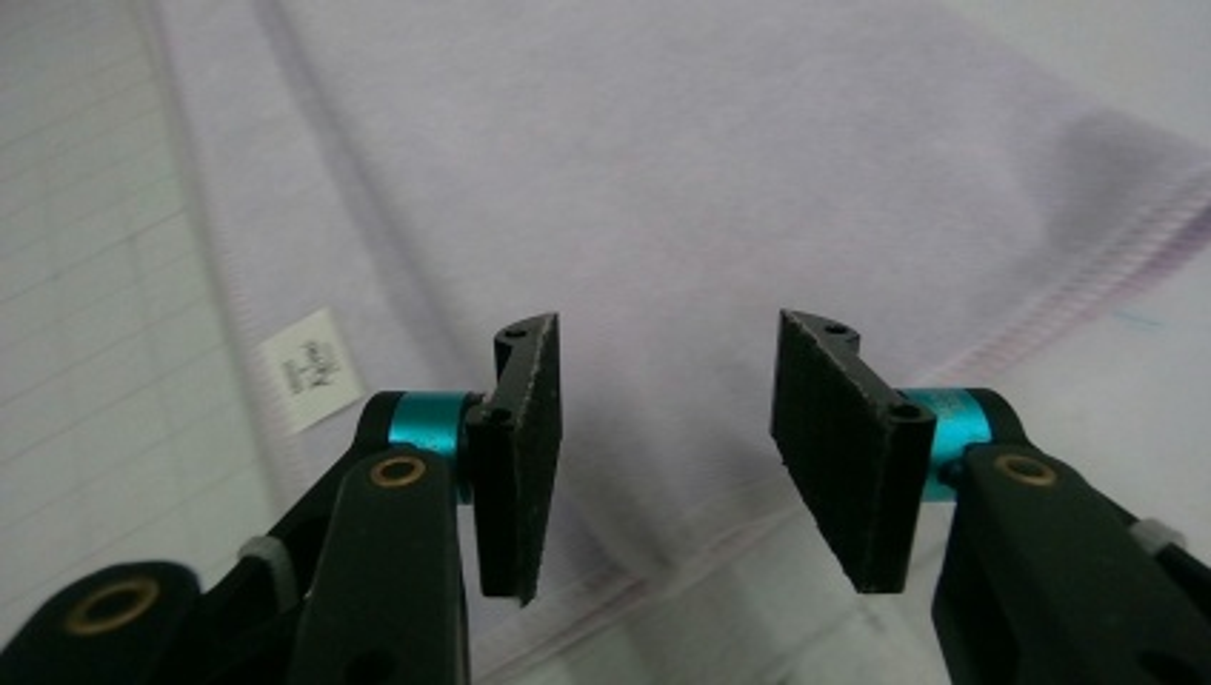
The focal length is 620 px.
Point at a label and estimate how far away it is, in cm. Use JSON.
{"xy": [312, 369], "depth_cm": 15.7}
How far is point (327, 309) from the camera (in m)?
0.17
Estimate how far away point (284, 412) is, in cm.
15.3
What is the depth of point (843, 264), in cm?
15.0
